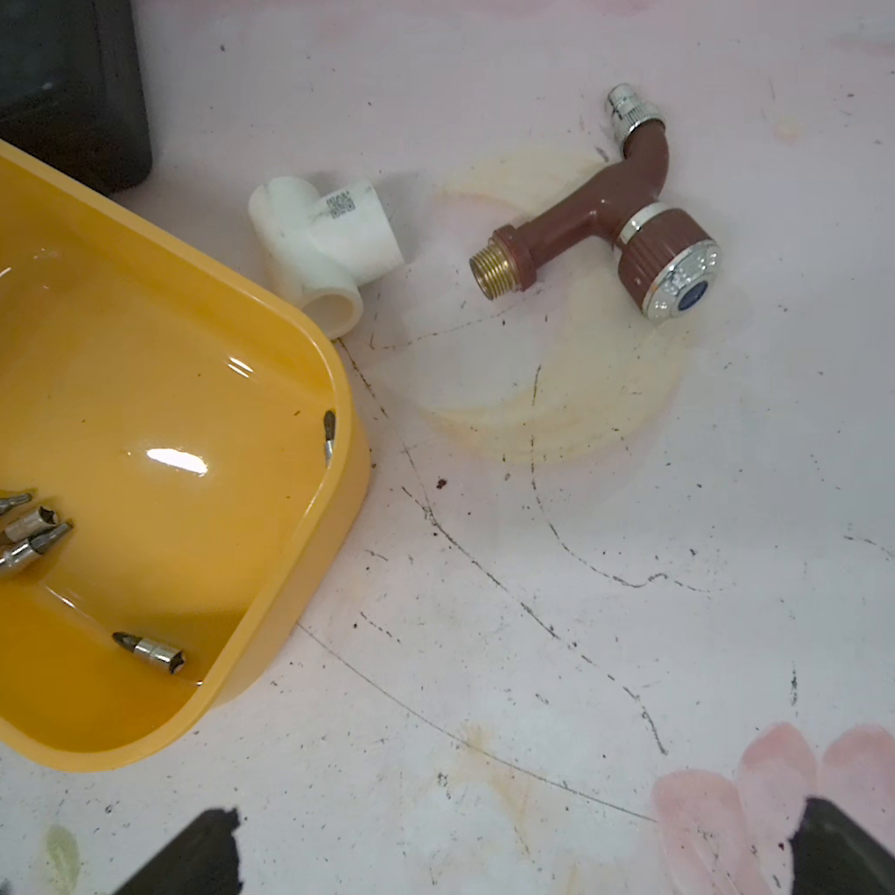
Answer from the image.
Of the two sideways gaps around the brown tap at [666, 266], is the gap to the left border the smaller one?

no

If a robot used the white pipe fitting at [326, 237]'s position as its estimate of where the brown tap at [666, 266] is, which way would that estimate be off in the image, right or left?

left

